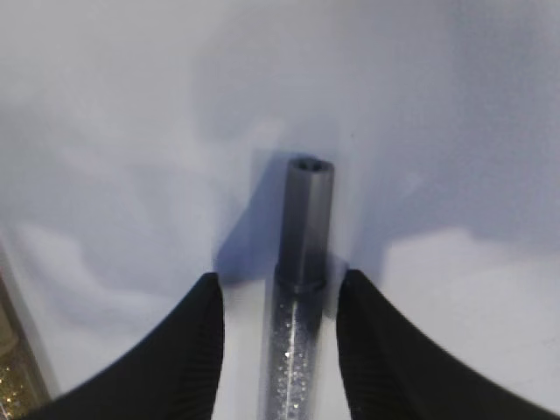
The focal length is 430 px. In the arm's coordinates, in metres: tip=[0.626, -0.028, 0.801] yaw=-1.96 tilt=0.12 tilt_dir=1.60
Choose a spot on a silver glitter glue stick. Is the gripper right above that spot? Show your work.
Silver glitter glue stick: at (297, 350)
Going straight down, the gripper lands at: (277, 283)
Error right in the image ≈ 0.006 m
Error up in the image ≈ -0.015 m
Image right, in the arm's axes = (cos(yaw), sin(yaw)) = (cos(-1.96), sin(-1.96)) = (-0.379, -0.925)
Image up, in the arm's axes = (-sin(yaw), cos(yaw)) = (0.925, -0.379)
Move = error right × image right + error up × image up = 0.006 × (-0.379, -0.925) + (-0.015) × (0.925, -0.379) = (-0.016, 0.000) m
New position = tip + move = (0.626, -0.028) + (-0.016, 0.000) = (0.610, -0.028) m
Distance to move = √((-0.016)² + 0.000²) = 0.016 m
Lined up (within 0.02 m)? 0.016 < 0.02, so yes
